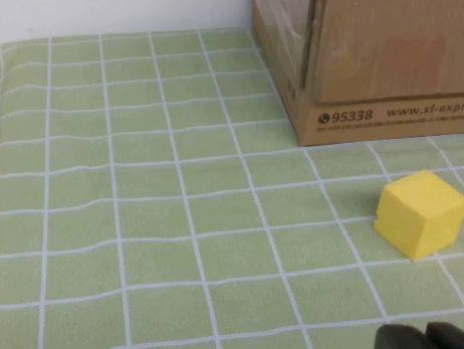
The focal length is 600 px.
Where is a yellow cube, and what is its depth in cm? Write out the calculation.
Location: (422, 211)
Edges: (383, 187), (454, 239)
Apparent size = sqrt((454 - 383)**2 + (239 - 187)**2) = 88 px
Actual size ~ 5.6 cm
Depth = focal length * actual size / apparent size = 600 * 5.6 / 88 = 38.2 cm
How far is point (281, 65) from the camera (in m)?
0.504
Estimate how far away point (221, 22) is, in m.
0.627
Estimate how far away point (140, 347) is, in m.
0.335
